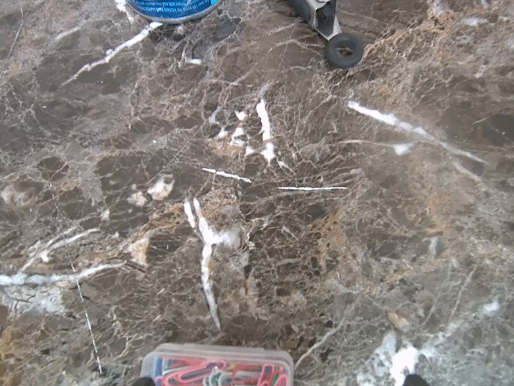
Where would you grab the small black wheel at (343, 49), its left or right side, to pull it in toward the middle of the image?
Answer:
Left
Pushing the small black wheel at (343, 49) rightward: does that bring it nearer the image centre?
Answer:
No
